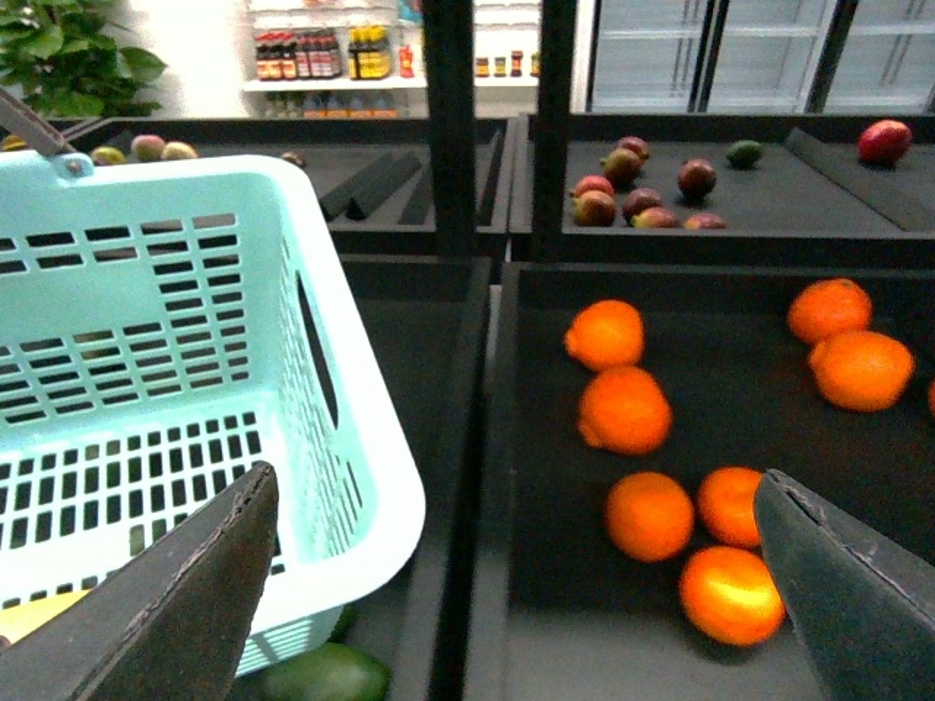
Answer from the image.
[INFO] the basket handle at column 24, row 116 side relative to gripper (left/right): Left.
[INFO] the basket handle at column 24, row 116 camera range: 0.291 metres.
[INFO] required vertical fingertip shift to the basket handle at column 24, row 116, wrist frame: Up: 0.030 metres.
